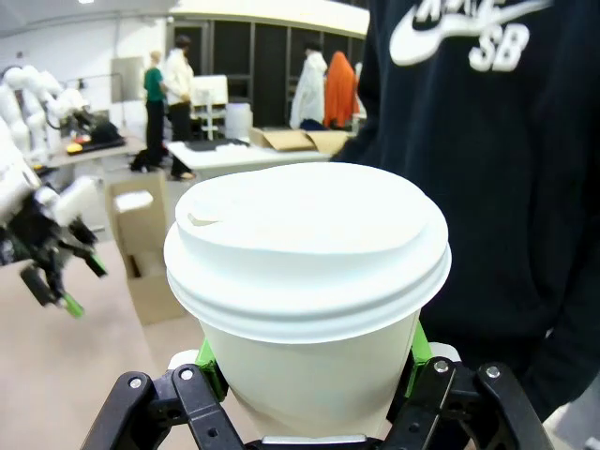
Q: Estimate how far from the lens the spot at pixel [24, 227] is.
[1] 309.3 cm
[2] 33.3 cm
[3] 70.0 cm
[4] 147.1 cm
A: [2] 33.3 cm
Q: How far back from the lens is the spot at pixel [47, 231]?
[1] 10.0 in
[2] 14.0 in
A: [2] 14.0 in
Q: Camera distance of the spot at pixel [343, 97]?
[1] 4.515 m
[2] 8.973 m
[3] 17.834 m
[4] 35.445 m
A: [1] 4.515 m
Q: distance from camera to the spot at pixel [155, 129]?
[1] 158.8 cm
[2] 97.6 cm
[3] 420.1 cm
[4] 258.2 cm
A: [3] 420.1 cm
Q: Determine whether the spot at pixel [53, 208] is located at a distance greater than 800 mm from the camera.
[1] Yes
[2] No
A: [2] No
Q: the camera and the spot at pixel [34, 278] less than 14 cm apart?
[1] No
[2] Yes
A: [1] No
